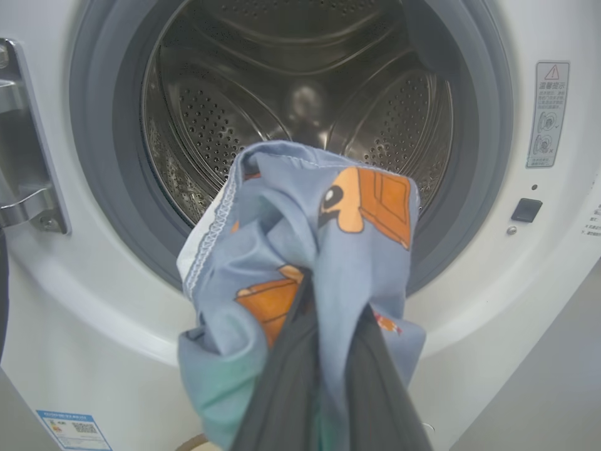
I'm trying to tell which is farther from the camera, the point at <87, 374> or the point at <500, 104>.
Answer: The point at <87, 374>
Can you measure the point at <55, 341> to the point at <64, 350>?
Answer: 1.3 centimeters
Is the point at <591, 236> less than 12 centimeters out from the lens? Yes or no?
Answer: No
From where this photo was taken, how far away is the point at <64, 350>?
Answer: 31.6 centimeters
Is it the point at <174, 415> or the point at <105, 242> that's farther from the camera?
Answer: The point at <174, 415>
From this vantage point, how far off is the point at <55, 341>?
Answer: 30.9 centimeters
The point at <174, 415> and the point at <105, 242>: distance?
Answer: 23.2 centimeters
